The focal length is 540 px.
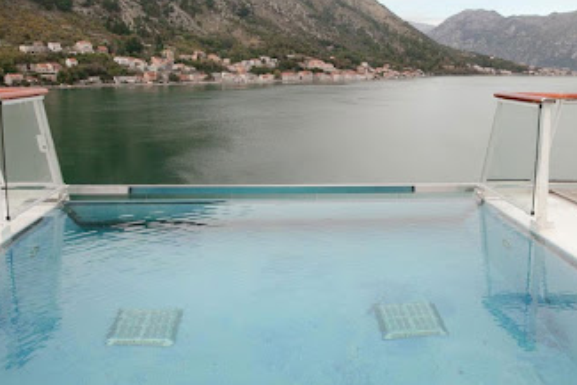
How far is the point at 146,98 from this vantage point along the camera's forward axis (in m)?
51.5

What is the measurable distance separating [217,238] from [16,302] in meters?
1.97

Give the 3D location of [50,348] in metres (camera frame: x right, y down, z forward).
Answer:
(-1.48, 0.98, 3.59)

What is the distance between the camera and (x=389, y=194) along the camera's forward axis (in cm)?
730

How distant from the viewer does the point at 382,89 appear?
70.3 meters

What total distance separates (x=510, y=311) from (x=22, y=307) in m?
3.62

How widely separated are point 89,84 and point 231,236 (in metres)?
56.6

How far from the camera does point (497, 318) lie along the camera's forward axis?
3.84 meters

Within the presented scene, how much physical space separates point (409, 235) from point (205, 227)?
7.35 ft

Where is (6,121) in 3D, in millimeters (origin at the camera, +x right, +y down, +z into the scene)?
(-2876, -753, 5756)

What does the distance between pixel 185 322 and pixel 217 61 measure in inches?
2813

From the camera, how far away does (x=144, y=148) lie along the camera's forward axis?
28170 millimetres

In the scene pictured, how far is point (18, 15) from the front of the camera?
6435cm

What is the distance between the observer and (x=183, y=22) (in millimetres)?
79078

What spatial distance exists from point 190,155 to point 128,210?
2063cm

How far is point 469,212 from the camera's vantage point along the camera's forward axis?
6.51 meters

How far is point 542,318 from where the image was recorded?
3797 mm

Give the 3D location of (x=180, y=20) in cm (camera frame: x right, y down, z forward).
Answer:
(-1552, -2553, 7911)
